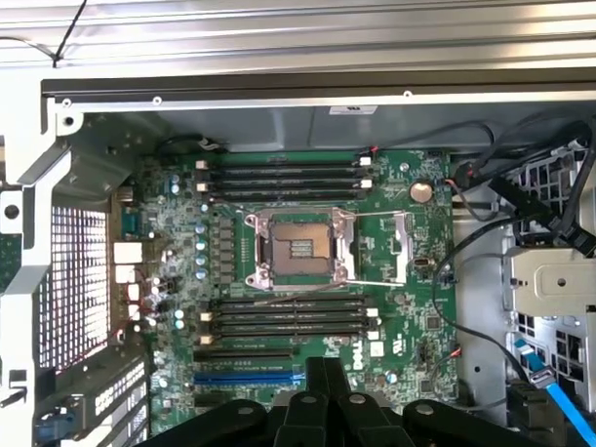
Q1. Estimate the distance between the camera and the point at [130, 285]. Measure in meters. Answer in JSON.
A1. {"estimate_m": 0.339}

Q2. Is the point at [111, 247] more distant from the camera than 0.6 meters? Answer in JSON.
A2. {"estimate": false}

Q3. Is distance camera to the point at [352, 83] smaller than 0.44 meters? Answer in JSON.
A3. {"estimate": true}

